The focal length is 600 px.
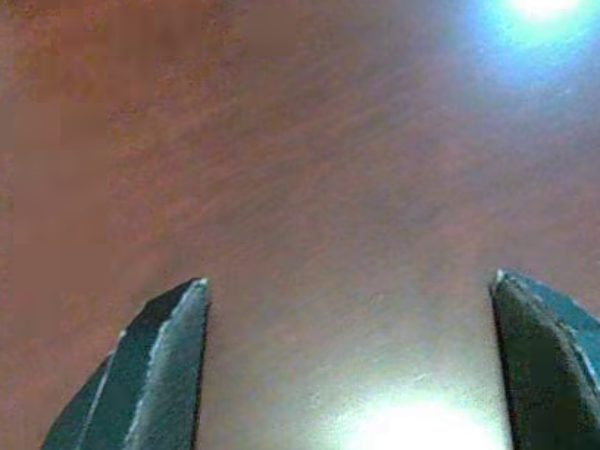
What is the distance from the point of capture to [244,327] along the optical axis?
113 mm

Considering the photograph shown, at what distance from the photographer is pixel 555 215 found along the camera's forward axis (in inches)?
4.66

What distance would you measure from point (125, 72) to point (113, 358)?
0.079 m

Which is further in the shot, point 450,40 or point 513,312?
point 450,40

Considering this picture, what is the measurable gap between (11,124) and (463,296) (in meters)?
0.106

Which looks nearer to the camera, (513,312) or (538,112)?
(513,312)

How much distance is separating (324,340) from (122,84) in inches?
2.98

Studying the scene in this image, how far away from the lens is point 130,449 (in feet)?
0.230

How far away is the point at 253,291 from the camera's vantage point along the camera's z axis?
0.116m

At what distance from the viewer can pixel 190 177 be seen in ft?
0.416

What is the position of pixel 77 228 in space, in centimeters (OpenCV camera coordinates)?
(-4.6, 0.1, 12.5)

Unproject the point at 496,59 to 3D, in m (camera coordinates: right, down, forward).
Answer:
(0.044, -0.037, 0.133)

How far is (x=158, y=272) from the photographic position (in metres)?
0.120

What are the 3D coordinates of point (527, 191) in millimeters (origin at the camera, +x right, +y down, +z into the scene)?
(46, -7, 121)

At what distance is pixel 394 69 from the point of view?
0.134 metres

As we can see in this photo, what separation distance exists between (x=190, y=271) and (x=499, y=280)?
0.061 meters

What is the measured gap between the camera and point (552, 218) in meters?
0.118

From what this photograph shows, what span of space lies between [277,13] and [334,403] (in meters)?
0.090

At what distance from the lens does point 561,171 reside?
12.2 cm

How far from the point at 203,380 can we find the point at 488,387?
51 mm
